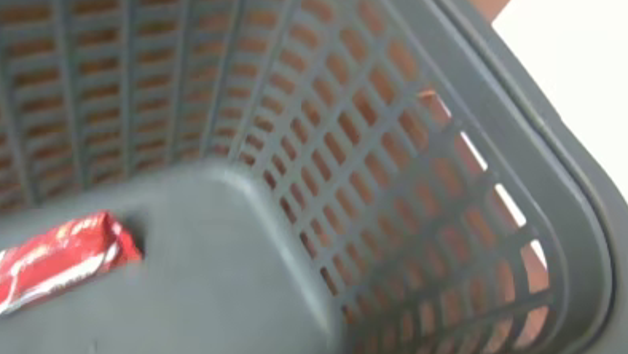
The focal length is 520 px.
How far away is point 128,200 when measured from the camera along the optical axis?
40.2 centimetres

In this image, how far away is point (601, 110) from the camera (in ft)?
1.69

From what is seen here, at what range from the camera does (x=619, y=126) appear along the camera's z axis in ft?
1.65

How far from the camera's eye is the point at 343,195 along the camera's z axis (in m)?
0.36

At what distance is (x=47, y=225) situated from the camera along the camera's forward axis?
364mm

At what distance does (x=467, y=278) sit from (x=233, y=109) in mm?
206

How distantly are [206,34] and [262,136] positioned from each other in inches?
4.41

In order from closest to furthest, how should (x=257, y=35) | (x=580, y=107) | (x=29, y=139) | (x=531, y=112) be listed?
(x=531, y=112) < (x=29, y=139) < (x=257, y=35) < (x=580, y=107)

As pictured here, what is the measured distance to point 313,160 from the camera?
0.38 metres

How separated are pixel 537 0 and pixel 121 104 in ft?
1.45

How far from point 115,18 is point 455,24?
0.545 feet

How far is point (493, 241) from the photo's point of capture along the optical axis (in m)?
0.27

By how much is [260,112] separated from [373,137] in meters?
0.11

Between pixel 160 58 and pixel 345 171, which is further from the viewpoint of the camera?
pixel 345 171

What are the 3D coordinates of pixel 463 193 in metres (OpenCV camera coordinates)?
(0.079, 0.009, 0.275)

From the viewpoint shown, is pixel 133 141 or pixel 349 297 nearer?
pixel 133 141

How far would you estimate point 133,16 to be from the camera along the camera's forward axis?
27.0 centimetres

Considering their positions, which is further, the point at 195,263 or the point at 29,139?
the point at 195,263

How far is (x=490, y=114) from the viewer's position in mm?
243

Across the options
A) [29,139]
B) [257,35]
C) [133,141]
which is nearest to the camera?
[29,139]

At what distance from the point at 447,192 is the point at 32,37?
222 millimetres

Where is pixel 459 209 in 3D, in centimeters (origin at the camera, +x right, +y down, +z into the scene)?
(7.9, 1.8, 28.1)

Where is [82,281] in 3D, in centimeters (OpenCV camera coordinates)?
(-16.9, 7.6, 36.8)
